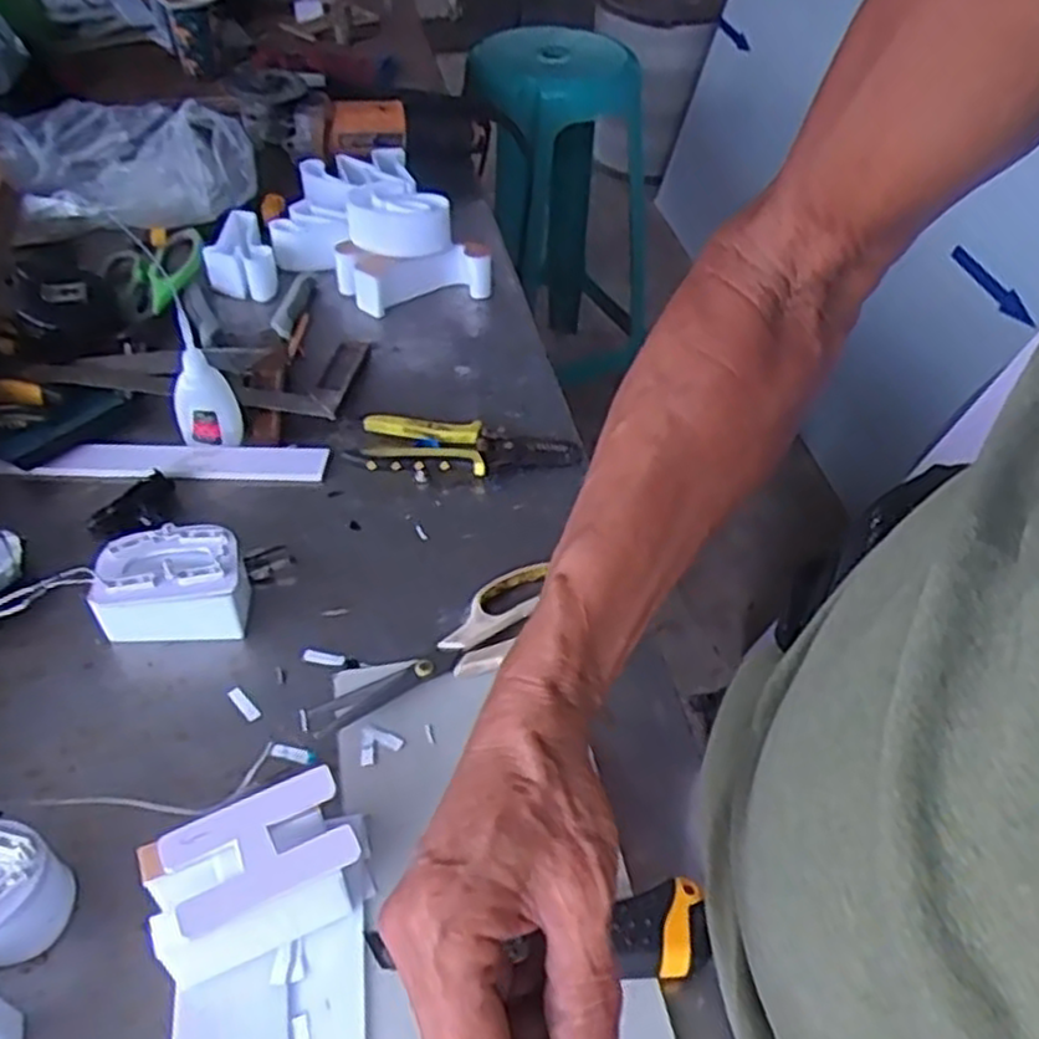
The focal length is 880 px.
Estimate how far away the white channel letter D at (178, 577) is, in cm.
54.6
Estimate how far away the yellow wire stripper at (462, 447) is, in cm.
67.1
